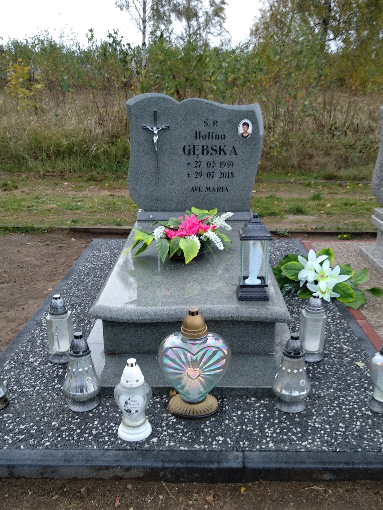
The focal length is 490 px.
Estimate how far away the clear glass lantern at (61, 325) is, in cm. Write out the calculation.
Endpoints: (57, 294), (62, 363)
Physical span ≈ 29.2 cm
Span in the image = sqrt((62 - 57)^2 + (363 - 294)^2) = 69 px
Distance = focal length * physical span / span in the image = 490 * 29.2 / 69 = 207.4 cm
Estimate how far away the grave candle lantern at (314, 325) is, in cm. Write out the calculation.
Endpoints: (315, 296), (308, 362)
Physical span ≈ 27.8 cm
Span in the image = sqrt((315 - 308)^2 + (362 - 296)^2) = 66 px
Distance = focal length * physical span / span in the image = 490 * 27.8 / 66 = 206.4 cm
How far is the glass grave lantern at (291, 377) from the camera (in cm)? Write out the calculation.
Endpoints: (298, 333), (276, 407)
Physical span ≈ 27.3 cm
Span in the image = sqrt((298 - 276)^2 + (407 - 333)^2) = 77 px
Distance = focal length * physical span / span in the image = 490 * 27.3 / 77 = 173.7 cm
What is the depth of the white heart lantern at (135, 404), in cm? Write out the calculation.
Endpoints: (133, 358), (132, 441)
Physical span ≈ 27.2 cm
Span in the image = sqrt((133 - 132)^2 + (441 - 358)^2) = 83 px
Distance = focal length * physical span / span in the image = 490 * 27.2 / 83 = 160.6 cm
